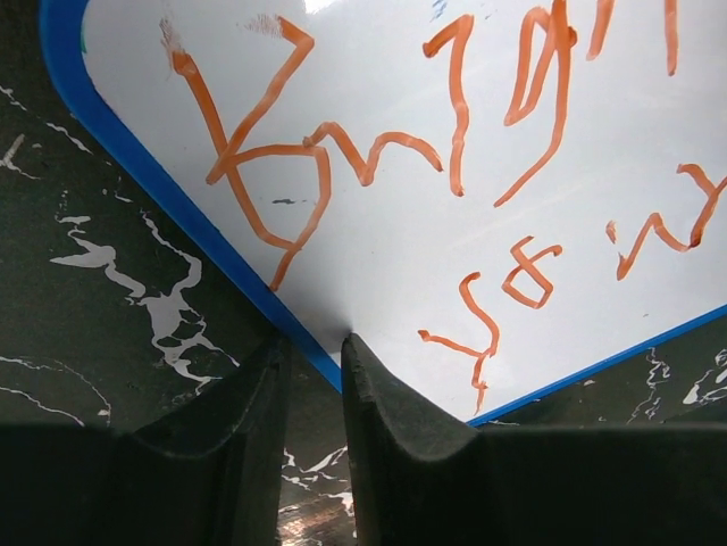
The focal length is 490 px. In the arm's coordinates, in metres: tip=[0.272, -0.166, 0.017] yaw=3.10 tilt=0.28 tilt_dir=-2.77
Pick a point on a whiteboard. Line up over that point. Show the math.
Whiteboard: at (494, 179)
Where the gripper would land: (312, 336)
Offset right in the image ~ 0.046 m
Offset up in the image ~ 0.051 m
Image right, in the arm's axes = (cos(yaw), sin(yaw)) = (cos(3.10), sin(3.10)) = (-0.999, 0.042)
Image up, in the arm's axes = (-sin(yaw), cos(yaw)) = (-0.042, -0.999)
Move = offset right * image right + offset up * image up = 0.046 * (-0.999, 0.042) + 0.051 * (-0.042, -0.999) = (-0.048, -0.049) m
New position = tip + move = (0.272, -0.166) + (-0.048, -0.049) = (0.224, -0.215) m
Length of the move = sqrt((-0.048)**2 + (-0.049)**2) = 0.069 m
Lined up already (within 0.02 m)? 0.069 >= 0.02, so no
